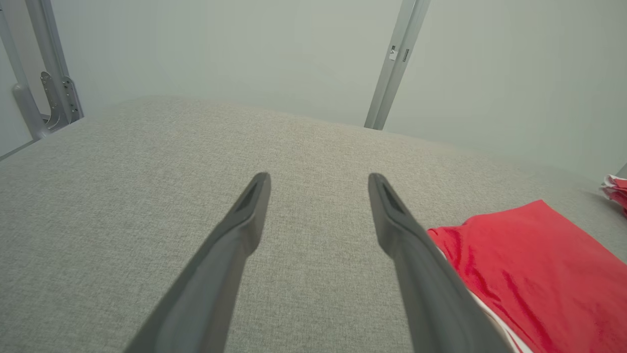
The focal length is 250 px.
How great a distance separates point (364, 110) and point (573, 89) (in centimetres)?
66.3

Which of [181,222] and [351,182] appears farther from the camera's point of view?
[351,182]

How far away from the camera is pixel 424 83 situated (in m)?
0.726

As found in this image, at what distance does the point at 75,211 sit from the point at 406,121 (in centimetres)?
82.1

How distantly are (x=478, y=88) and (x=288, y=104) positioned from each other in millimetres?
582

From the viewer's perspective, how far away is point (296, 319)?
0.579ft

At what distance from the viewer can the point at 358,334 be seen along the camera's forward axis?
6.94 inches

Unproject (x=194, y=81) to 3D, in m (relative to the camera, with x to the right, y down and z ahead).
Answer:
(-0.341, -0.272, 0.688)

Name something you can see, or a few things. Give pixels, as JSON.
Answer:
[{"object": "garment", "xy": [533, 266]}]

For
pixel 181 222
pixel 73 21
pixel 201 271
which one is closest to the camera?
pixel 201 271

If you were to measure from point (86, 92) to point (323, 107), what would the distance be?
2.407 ft

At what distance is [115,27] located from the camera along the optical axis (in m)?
0.587

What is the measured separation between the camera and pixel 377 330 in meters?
0.180

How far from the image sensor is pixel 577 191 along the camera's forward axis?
41.8 cm

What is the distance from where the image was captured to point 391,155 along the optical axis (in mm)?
384

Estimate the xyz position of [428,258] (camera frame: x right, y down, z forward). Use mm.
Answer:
(34, 24, 72)

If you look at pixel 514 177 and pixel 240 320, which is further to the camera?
pixel 514 177

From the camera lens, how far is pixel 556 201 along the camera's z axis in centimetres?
37.0
